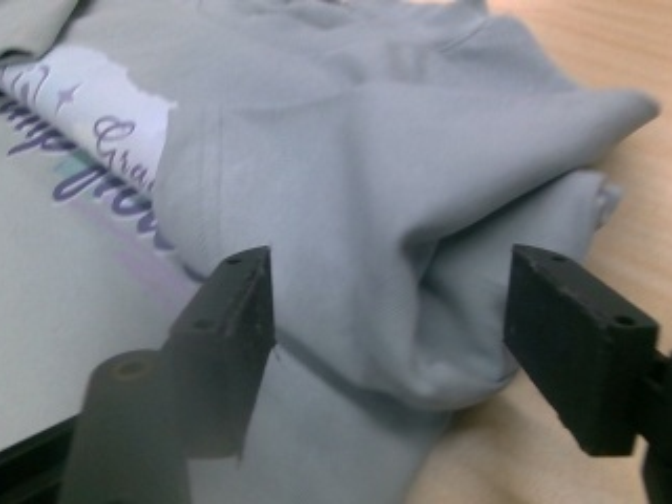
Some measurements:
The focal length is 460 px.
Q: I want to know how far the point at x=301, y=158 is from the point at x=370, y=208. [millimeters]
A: 44 millimeters.
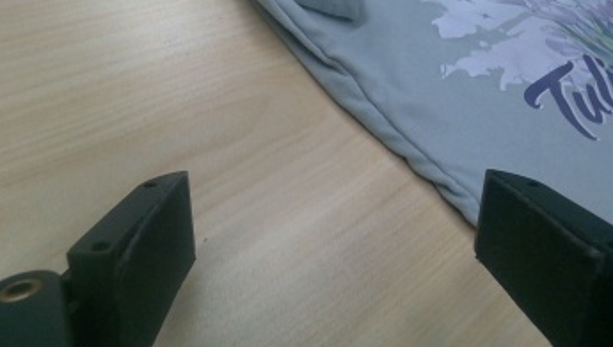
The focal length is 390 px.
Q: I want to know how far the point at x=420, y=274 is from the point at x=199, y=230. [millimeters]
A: 71 millimeters.
